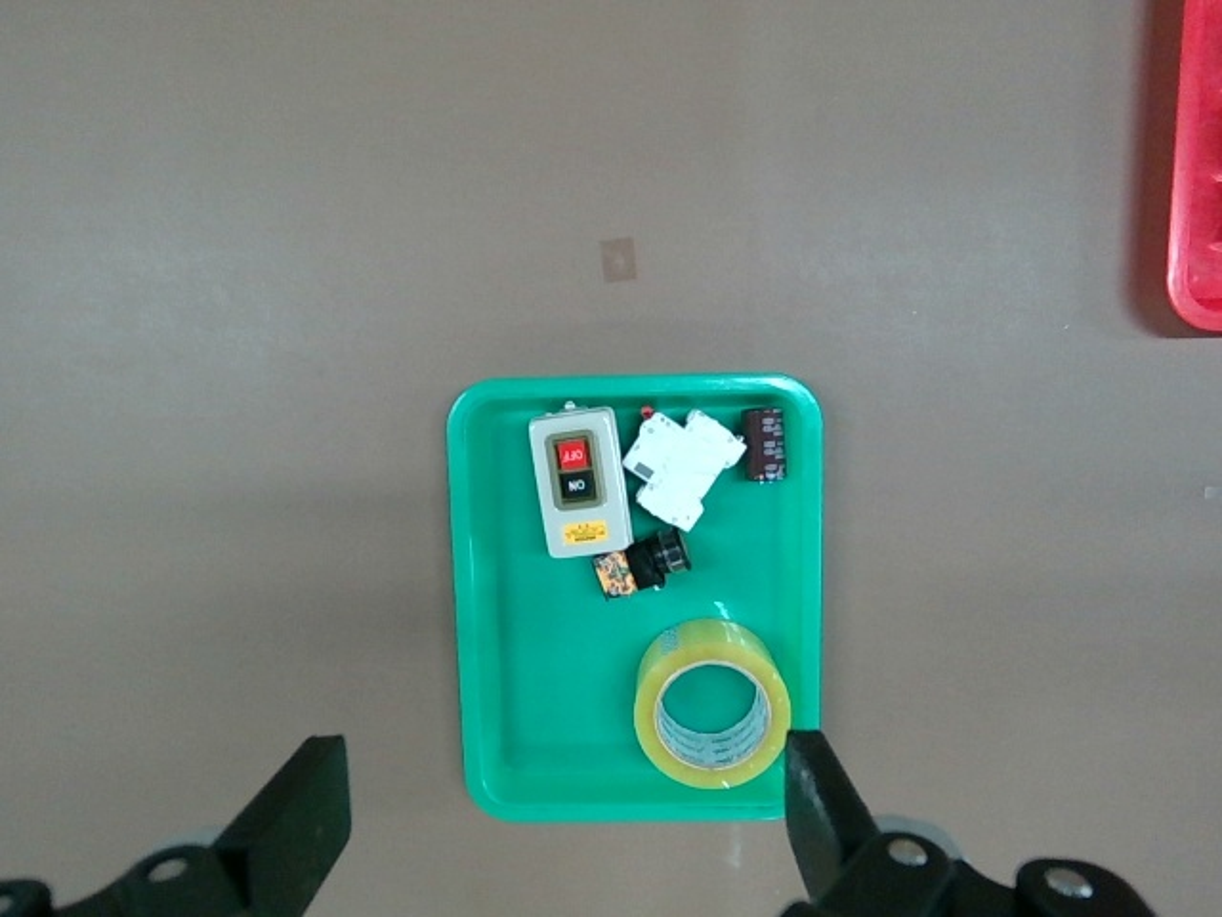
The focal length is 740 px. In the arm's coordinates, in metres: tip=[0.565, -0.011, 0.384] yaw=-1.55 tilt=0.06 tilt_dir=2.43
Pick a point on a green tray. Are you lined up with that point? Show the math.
Green tray: pixel (497, 631)
Where the gripper would land: (623, 490)
Error right in the image ≈ -0.100 m
Error up in the image ≈ -0.116 m
Image right, in the arm's axes = (cos(yaw), sin(yaw)) = (cos(-1.55), sin(-1.55)) = (0.021, -1.000)
Image up, in the arm's axes = (-sin(yaw), cos(yaw)) = (1.000, 0.021)
Move = error right * image right + error up * image up = -0.100 * (0.021, -1.000) + (-0.116) * (1.000, 0.021) = (-0.118, 0.098) m
Goal = tip + move = (0.565, -0.011) + (-0.118, 0.098) = (0.447, 0.087) m
Distance to move = sqrt((-0.118)^2 + 0.098^2) = 0.153 m
Lined up (within 0.02 m)? 0.153 >= 0.02, so no
